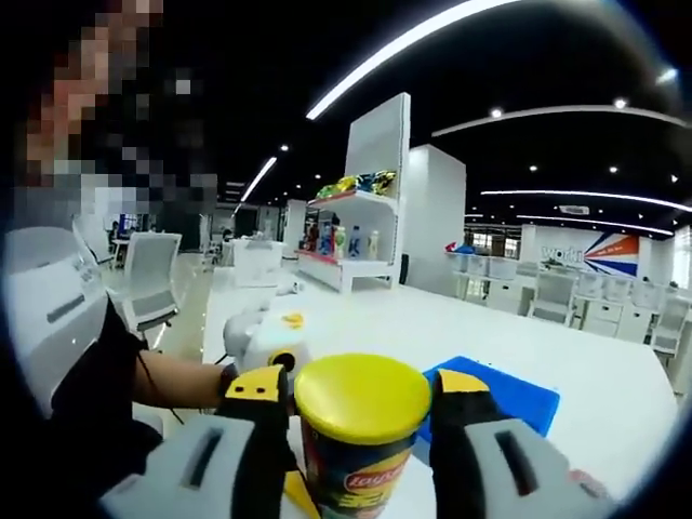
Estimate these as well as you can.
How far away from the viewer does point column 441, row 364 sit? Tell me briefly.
The camera is 1.2 ft from point column 441, row 364.
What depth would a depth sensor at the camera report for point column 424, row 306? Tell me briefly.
3.3 ft.
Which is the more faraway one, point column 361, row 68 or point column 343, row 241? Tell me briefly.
I think point column 361, row 68.
